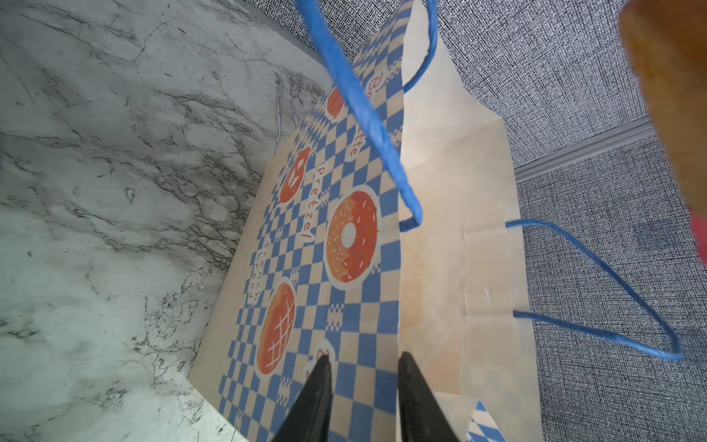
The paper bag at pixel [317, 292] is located 4.5 centimeters from the end effector's fingertips.
